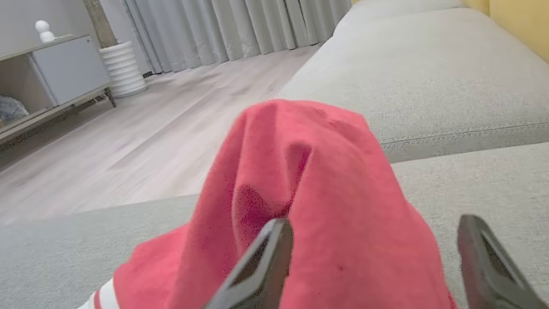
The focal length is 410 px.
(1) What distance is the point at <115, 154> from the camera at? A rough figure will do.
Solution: 206 centimeters
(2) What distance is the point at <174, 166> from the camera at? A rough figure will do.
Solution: 170 centimeters
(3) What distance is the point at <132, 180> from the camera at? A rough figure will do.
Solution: 169 centimeters
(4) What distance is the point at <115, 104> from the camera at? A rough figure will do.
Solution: 310 centimeters
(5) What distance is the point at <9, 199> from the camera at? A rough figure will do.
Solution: 189 centimeters
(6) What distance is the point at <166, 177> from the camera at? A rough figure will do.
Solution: 162 centimeters
